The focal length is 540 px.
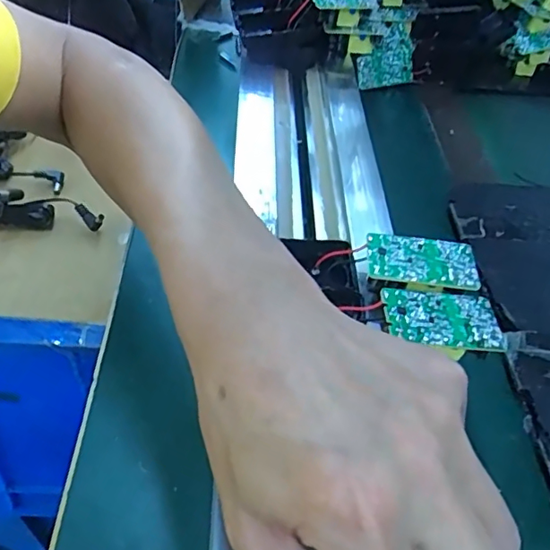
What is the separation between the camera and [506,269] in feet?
1.430

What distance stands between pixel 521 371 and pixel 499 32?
1.511ft

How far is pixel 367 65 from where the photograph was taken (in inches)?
23.93

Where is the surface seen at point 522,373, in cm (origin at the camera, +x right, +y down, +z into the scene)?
(16.5, 6.5, 35.7)

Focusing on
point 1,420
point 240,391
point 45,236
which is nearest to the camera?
point 240,391

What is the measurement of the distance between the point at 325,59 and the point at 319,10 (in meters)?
0.044

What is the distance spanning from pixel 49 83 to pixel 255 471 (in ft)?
0.790

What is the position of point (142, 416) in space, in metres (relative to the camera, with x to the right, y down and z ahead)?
(-0.085, 0.091, 0.345)

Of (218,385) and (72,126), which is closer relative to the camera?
(218,385)

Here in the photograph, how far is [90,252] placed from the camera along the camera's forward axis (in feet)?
1.482

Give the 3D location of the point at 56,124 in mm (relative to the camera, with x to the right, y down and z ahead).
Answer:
(-128, -89, 316)

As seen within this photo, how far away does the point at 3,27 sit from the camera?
0.271m

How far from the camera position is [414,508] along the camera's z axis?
0.156 meters

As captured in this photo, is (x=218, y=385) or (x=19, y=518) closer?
(x=218, y=385)

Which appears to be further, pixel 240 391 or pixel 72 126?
pixel 72 126

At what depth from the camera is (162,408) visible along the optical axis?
1.152ft

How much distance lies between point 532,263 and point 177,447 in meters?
0.312

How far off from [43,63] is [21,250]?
0.205 meters

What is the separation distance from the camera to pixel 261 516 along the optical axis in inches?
6.77

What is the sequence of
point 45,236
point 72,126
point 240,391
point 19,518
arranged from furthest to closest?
point 19,518
point 45,236
point 72,126
point 240,391

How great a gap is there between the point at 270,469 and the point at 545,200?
42.9 centimetres

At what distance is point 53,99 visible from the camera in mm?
302

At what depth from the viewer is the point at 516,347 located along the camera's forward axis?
14.56 inches
